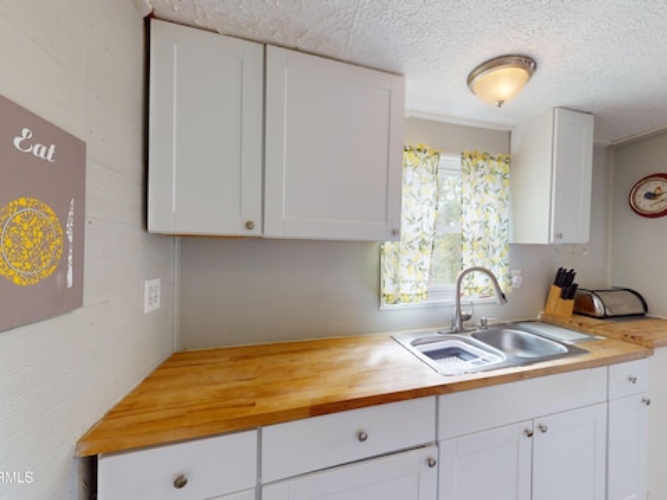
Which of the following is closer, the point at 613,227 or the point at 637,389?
the point at 637,389

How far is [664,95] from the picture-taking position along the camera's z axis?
135 centimetres

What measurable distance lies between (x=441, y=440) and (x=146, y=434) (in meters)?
0.89

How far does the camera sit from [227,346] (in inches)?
60.0

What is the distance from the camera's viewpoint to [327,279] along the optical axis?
1.63 m

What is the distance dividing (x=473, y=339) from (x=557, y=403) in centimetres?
46

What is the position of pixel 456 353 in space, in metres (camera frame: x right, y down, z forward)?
(0.67, 0.55, 1.59)

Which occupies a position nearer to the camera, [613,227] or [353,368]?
[353,368]

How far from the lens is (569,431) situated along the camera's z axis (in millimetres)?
1185

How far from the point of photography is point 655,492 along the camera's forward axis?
4.38 ft

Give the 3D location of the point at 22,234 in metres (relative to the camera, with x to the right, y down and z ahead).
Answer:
(-0.55, -0.03, 0.65)

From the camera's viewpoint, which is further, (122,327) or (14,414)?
(122,327)

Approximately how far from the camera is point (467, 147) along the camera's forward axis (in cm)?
180

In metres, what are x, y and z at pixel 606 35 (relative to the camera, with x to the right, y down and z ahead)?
(0.99, -0.78, 1.01)

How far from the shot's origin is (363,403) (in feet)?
3.20

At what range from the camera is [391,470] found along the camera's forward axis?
1.00m

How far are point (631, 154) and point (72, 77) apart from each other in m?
2.92

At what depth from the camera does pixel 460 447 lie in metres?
1.07

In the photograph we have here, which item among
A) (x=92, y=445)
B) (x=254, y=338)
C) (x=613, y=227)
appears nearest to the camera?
(x=92, y=445)

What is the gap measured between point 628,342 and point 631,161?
1.36m

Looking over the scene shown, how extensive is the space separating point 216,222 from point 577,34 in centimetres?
147

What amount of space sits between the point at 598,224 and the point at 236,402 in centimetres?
255

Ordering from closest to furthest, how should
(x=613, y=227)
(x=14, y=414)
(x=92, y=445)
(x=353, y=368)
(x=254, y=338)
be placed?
1. (x=14, y=414)
2. (x=92, y=445)
3. (x=353, y=368)
4. (x=254, y=338)
5. (x=613, y=227)
